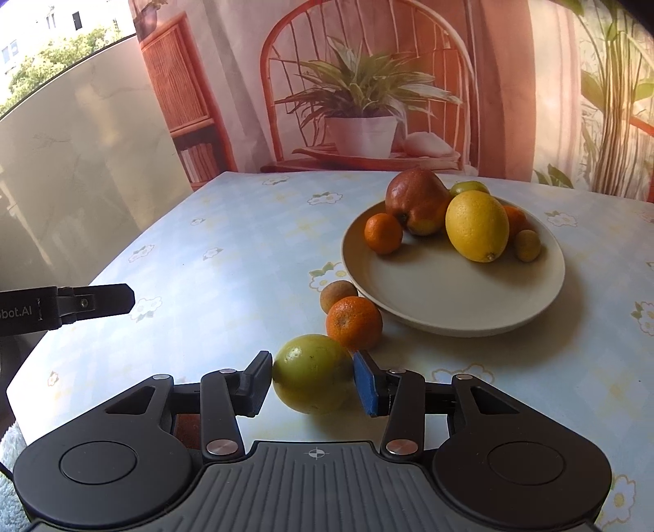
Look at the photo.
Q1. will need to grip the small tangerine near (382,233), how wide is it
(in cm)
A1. 3.5 cm.

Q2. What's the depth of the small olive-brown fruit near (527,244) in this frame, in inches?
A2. 8.4 in.

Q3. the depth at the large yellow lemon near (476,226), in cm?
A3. 20.8 cm.

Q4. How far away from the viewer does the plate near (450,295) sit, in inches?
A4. 8.6 in.

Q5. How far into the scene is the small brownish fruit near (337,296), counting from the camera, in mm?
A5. 217 mm.

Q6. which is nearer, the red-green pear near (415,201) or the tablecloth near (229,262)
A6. The red-green pear.

